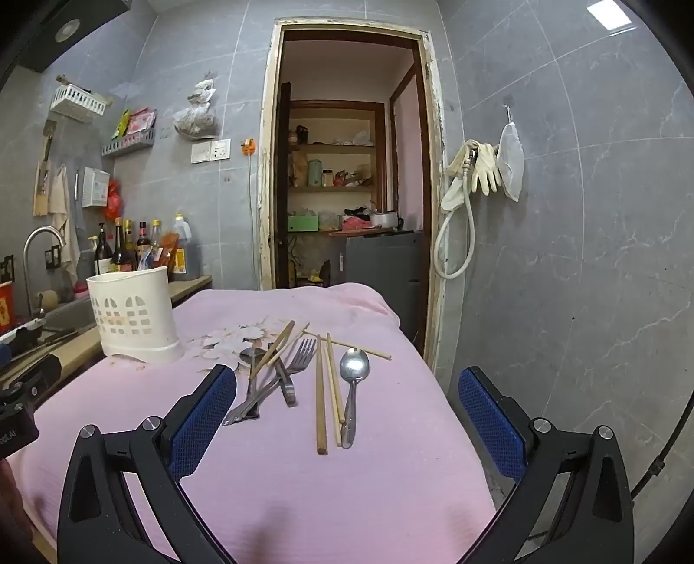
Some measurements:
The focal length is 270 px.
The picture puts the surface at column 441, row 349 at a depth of 1152 millimetres.
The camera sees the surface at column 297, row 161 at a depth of 2095 millimetres.
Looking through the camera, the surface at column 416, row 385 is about 272 millimetres away.
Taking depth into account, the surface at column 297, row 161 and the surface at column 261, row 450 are 2306 millimetres apart.
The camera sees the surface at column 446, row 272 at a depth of 1060 millimetres.
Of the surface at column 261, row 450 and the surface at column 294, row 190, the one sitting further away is the surface at column 294, row 190.
